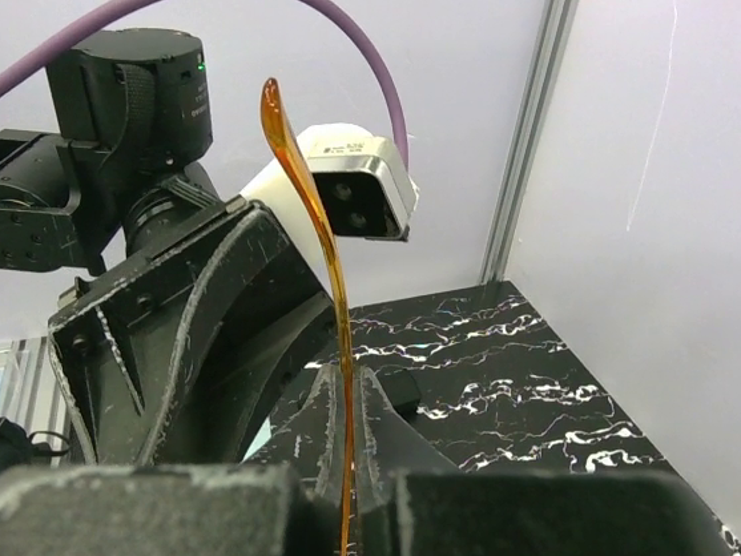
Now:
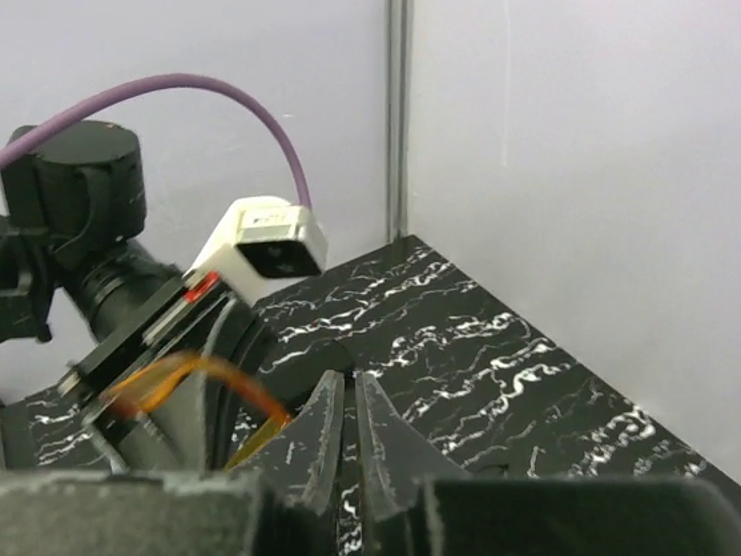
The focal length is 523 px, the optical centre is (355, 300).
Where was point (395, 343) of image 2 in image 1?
[467, 388]
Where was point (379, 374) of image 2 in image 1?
[444, 416]
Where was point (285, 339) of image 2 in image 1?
[356, 356]
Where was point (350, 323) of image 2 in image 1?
[425, 356]
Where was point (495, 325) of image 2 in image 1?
[578, 395]
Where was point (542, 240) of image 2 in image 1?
[651, 317]
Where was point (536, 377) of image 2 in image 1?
[613, 462]
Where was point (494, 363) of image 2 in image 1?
[568, 436]
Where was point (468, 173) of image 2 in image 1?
[584, 231]
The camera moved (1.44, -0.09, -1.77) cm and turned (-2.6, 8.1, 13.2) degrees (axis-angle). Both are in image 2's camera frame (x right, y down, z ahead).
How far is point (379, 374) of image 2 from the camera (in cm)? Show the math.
Match in image 1: (444, 416)
Lens distortion: small
Without the rotation = (444, 416) rotated by (2.6, -8.1, -13.2) degrees = (390, 375)
Disparity in x = 390 - 379 = 11 px
Pixels from centre = 390 - 355 = 35 px
Depth = (focal length · move right - pixels from centre · move ahead) / disparity = (523 · 1.44 - 35 · (-1.77)) / 11 = (753.12 - (-61.95)) / 11 = 815.07 / 11 = 74.1 cm
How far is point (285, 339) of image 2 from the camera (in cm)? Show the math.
Match in image 1: (356, 356)
Lens distortion: small
Without the rotation = (356, 356) rotated by (2.6, -8.1, -13.2) degrees = (293, 339)
Disparity in x = 293 - 285 = 8 px, too small to triangulate
Depth ≈ 80.3 cm
